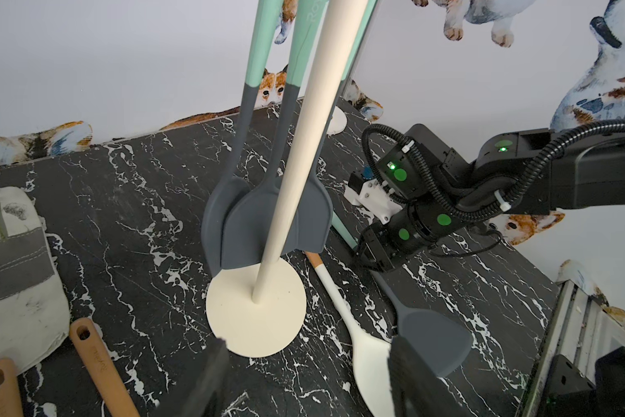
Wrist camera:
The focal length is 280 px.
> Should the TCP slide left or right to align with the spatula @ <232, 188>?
left
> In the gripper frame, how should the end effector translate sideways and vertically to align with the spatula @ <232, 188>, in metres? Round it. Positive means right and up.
(-0.08, -0.03)
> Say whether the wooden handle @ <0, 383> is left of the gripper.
yes
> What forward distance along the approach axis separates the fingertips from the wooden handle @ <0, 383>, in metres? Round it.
0.10
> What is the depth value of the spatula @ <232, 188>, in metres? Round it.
0.28
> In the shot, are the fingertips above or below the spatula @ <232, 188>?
below
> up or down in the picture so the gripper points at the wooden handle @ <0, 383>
down
